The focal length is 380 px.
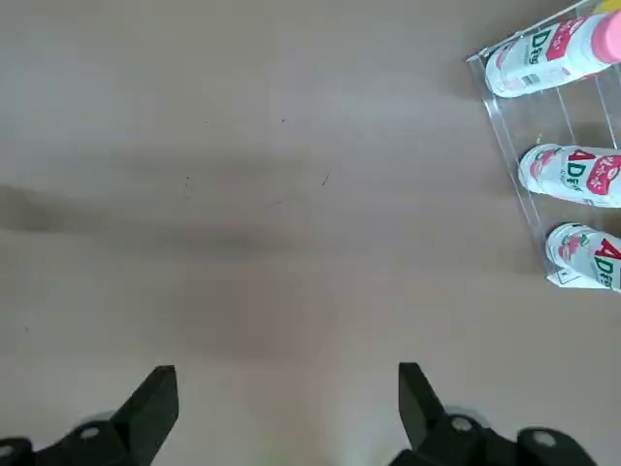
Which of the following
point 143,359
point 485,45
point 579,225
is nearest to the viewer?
point 485,45

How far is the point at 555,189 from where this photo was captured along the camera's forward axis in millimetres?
447

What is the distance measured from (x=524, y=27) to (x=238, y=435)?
74.1 cm

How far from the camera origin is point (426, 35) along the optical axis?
47.6 centimetres

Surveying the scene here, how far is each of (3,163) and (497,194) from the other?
0.693 m

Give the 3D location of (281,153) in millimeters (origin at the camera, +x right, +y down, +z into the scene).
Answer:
(-41, -111, 515)

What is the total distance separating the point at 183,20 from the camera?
0.472 metres

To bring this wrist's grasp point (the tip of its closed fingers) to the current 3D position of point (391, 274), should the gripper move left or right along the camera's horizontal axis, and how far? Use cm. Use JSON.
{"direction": "right", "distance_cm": 12.8}

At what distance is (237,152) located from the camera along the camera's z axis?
1.689 ft

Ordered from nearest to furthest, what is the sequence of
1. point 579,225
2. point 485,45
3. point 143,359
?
1. point 485,45
2. point 579,225
3. point 143,359

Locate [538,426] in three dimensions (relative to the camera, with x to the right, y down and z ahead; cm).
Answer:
(38.4, 32.6, 63.2)

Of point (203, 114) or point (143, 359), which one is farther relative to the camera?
point (143, 359)

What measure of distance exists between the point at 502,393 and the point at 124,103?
0.724 meters

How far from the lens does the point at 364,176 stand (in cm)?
52.3

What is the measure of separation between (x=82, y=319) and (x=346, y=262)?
41.9 centimetres

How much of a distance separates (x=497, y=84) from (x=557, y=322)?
37.9cm

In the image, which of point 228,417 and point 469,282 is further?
point 228,417

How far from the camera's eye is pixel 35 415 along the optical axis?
2.055 feet

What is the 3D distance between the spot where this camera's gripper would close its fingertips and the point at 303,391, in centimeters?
50.2

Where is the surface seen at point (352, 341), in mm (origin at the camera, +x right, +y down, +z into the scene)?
(64, 168, 591)

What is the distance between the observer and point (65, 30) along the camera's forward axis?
0.475 meters

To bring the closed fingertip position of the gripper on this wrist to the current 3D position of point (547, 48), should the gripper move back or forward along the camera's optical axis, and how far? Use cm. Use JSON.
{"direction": "forward", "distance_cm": 20.3}

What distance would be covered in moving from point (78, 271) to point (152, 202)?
163 millimetres

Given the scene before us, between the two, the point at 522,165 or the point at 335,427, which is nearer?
the point at 522,165

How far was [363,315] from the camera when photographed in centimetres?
57.9

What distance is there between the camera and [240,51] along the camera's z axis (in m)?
0.481

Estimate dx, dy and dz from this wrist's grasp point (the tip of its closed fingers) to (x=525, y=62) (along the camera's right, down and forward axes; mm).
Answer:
(233, -236, 236)
